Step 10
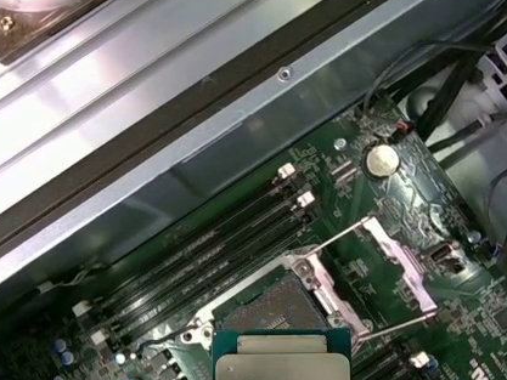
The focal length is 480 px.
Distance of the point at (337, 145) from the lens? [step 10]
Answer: approx. 30.6 centimeters
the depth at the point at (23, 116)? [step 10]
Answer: approx. 33.1 centimeters
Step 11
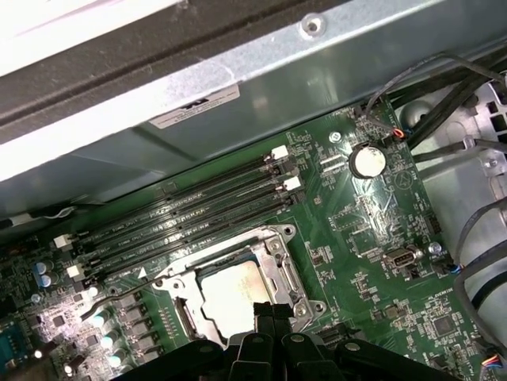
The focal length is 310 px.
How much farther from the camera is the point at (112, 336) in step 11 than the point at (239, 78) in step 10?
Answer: 5.0 centimeters
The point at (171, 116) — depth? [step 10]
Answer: approx. 15.8 centimeters
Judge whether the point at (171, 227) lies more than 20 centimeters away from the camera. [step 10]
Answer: yes
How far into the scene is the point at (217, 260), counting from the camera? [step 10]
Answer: approx. 29.7 centimeters
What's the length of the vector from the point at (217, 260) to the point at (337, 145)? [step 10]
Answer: approx. 10.4 centimeters
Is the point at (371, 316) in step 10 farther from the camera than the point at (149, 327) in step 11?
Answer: yes
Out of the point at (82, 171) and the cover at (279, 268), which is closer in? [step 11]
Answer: the point at (82, 171)
